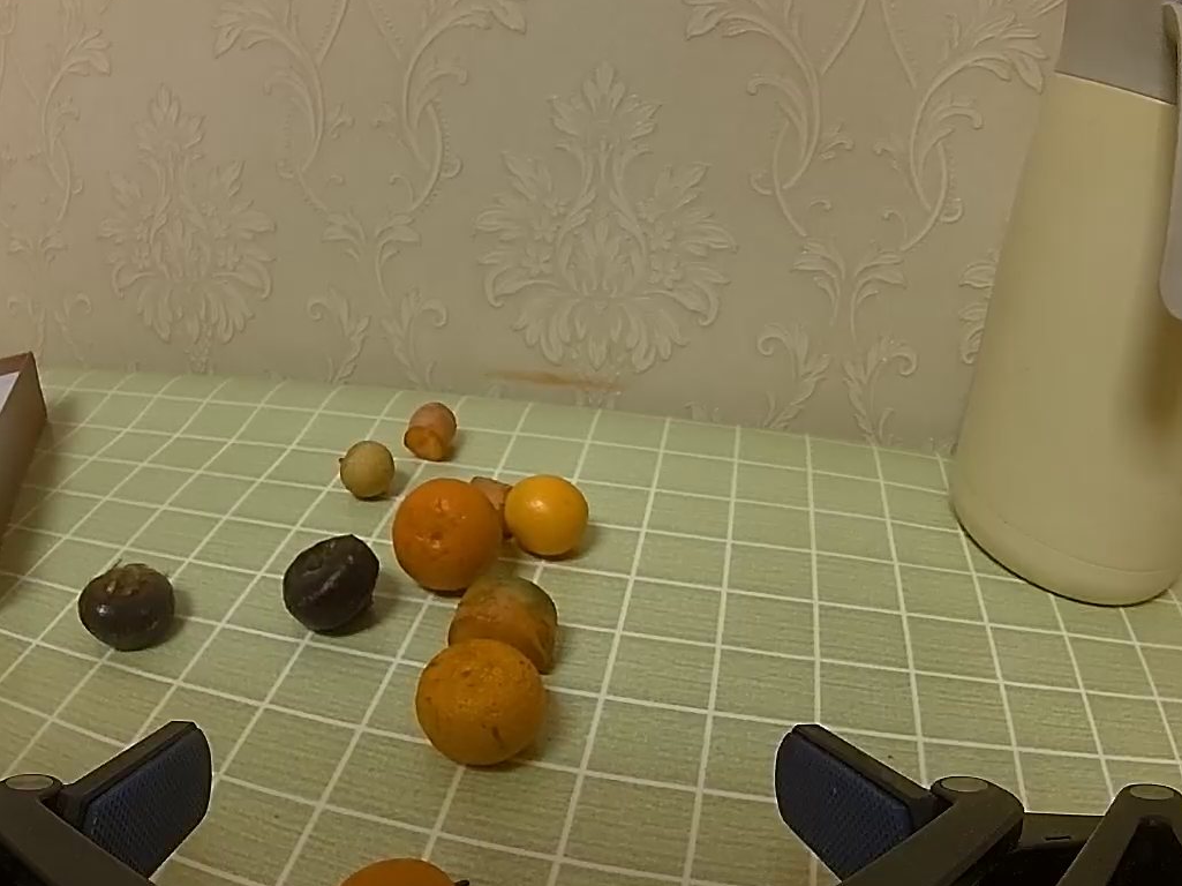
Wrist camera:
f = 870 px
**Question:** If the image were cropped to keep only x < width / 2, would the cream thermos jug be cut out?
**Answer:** yes

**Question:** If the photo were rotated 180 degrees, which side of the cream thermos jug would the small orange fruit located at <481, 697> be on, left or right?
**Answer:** right

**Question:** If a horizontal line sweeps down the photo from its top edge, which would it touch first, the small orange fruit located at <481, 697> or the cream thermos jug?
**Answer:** the cream thermos jug

